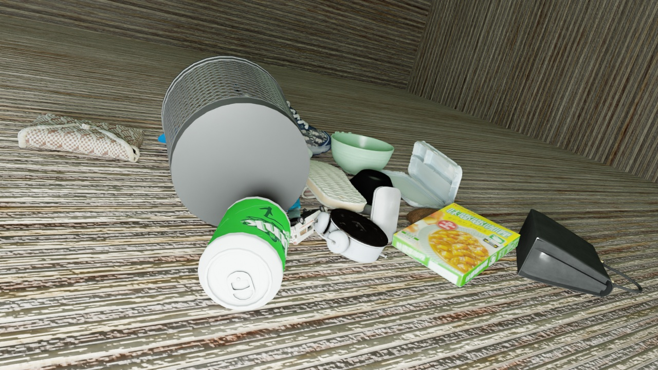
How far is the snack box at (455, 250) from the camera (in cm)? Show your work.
Opposite edges: (392, 243), (519, 234)
Actual size across the line of sight ≈ 20.7 cm
Size in the image = √((519 - 392)² + (243 - 234)²) = 127 px
Focal length ≈ 470 px
Distance = focal length · actual size / size in the image = 470 · 20.7 / 127 = 76.6 cm
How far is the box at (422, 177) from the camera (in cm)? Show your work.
Opposite edges: (412, 152), (454, 202)
Actual size across the line of sight ≈ 14.6 cm
Size in the image = √((454 - 412)² + (202 - 152)²) = 65 px
Distance = focal length · actual size / size in the image = 470 · 14.6 / 65 = 105.6 cm
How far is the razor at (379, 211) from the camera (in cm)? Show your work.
Opposite edges: (395, 188), (388, 242)
Actual size across the line of sight ≈ 9.4 cm
Size in the image = √((395 - 388)² + (242 - 188)²) = 54 px
Distance = focal length · actual size / size in the image = 470 · 9.4 / 54 = 81.8 cm
